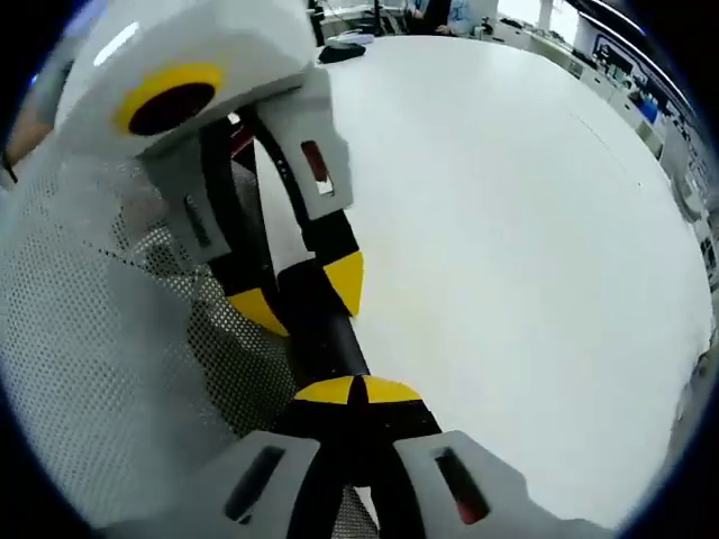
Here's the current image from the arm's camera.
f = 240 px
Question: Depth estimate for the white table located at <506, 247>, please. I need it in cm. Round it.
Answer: about 16 centimetres

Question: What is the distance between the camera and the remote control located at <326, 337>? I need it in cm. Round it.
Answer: about 13 centimetres

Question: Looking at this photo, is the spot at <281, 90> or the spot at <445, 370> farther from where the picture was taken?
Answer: the spot at <445, 370>

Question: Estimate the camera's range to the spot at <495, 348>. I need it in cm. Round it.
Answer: about 13 centimetres

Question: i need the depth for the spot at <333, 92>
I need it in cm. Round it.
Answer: about 28 centimetres

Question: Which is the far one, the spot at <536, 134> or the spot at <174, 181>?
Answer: the spot at <536, 134>

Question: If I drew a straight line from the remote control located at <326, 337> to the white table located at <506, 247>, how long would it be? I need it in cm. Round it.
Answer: about 15 centimetres

